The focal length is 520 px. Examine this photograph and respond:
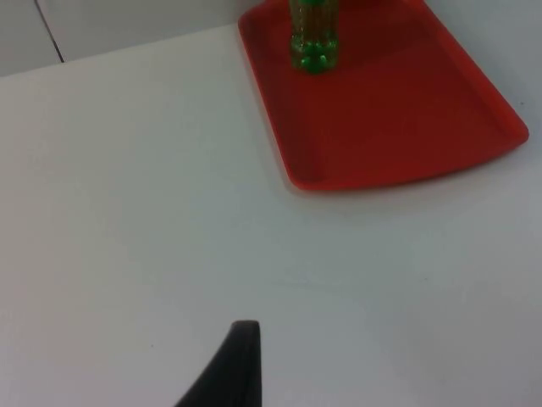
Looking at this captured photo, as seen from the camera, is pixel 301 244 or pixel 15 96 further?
pixel 15 96

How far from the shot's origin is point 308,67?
2.128 feet

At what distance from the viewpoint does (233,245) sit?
49.3 cm

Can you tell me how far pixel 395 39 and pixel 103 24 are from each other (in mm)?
383

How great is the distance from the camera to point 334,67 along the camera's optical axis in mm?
659

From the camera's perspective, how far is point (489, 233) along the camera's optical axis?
0.482m

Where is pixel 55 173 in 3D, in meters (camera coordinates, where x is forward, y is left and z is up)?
(0.573, 0.239, 0.043)

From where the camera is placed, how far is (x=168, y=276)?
0.475 m

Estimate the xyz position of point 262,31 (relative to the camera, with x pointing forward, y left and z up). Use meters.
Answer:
(0.719, 0.017, 0.249)

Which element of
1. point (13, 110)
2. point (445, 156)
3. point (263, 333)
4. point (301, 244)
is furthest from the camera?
point (13, 110)

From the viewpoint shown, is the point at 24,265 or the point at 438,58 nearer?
the point at 24,265

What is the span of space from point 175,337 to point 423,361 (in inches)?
7.91

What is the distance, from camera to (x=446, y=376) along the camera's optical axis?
0.400m

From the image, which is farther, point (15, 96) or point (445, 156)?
point (15, 96)

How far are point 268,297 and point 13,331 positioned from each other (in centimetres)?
22.2

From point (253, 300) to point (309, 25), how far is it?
34.1cm

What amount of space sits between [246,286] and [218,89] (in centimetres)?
29.2

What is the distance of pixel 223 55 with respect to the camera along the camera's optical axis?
0.696 m

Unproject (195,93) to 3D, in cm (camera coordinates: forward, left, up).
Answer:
(64.7, 9.8, 14.8)

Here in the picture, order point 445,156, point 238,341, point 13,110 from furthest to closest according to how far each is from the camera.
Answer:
point 13,110
point 445,156
point 238,341

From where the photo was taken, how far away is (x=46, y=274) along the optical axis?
48.7 cm

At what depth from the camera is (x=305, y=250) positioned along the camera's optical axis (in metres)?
0.483

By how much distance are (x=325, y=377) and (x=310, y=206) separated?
0.175 m
